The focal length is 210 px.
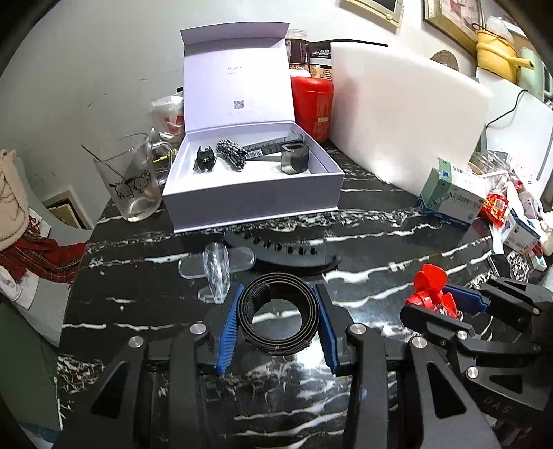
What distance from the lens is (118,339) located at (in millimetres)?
150

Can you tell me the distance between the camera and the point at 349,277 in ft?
0.705

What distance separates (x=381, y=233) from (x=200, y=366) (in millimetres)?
265

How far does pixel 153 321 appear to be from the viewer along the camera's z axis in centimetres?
17.1

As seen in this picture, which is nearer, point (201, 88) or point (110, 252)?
point (110, 252)

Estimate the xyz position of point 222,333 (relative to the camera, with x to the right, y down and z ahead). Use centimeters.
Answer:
(-2.2, 4.0, 7.7)

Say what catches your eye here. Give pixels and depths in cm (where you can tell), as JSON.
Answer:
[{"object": "coiled black band", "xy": [279, 317]}, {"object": "white box", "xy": [249, 199], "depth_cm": 24.7}]

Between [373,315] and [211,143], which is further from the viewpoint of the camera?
[211,143]

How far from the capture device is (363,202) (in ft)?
1.004

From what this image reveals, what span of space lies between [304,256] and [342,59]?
0.394 meters

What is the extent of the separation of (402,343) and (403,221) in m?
0.262

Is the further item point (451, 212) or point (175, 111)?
point (175, 111)

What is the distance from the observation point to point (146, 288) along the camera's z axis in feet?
0.643

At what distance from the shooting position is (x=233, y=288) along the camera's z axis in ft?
0.365

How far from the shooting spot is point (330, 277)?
0.214 metres

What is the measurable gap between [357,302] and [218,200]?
0.188 metres

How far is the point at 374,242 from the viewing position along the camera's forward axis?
0.816 feet

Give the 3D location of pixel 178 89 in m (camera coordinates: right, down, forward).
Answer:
(-0.266, -0.396, 0.437)
